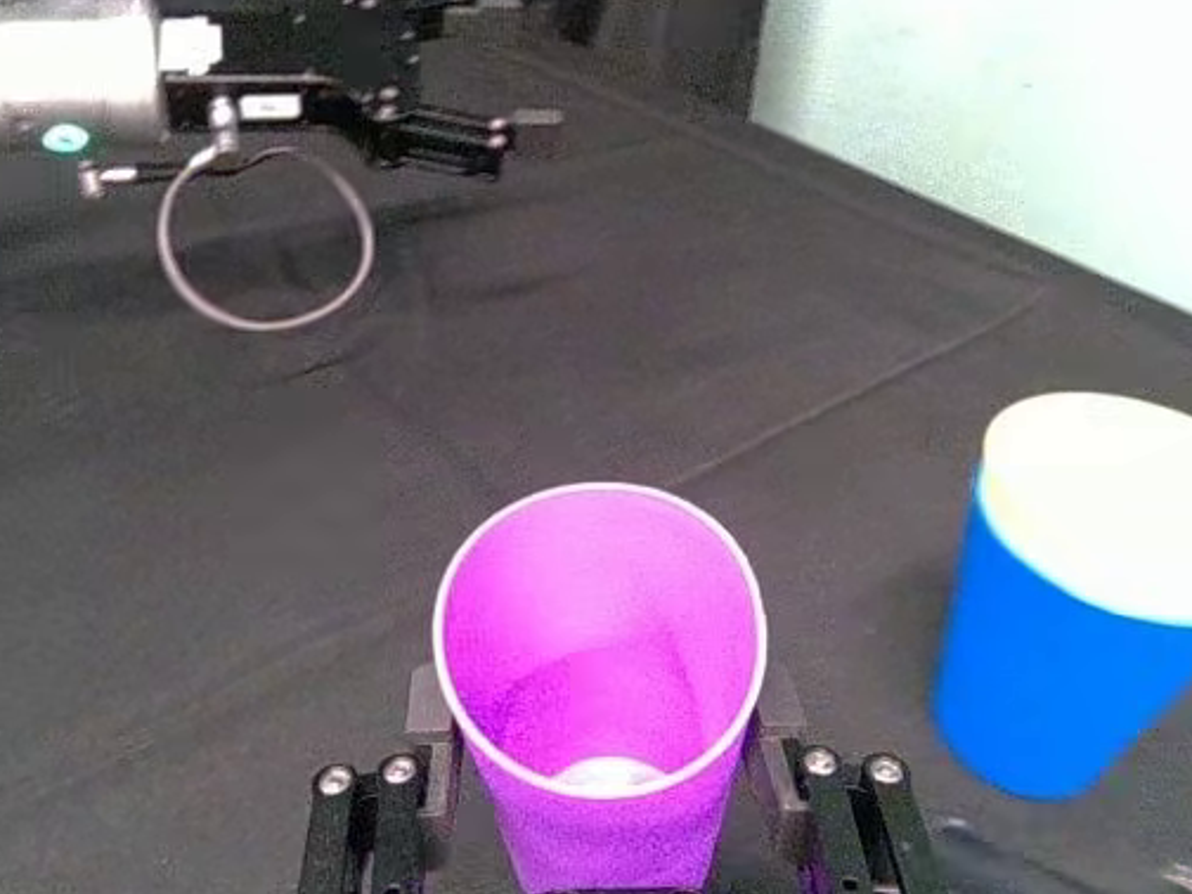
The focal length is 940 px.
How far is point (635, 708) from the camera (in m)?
0.203
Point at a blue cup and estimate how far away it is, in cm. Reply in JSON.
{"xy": [1063, 635], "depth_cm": 20.1}
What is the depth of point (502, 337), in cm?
42.4
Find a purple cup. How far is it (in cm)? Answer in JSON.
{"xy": [599, 696], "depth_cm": 20.2}
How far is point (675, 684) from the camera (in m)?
0.194
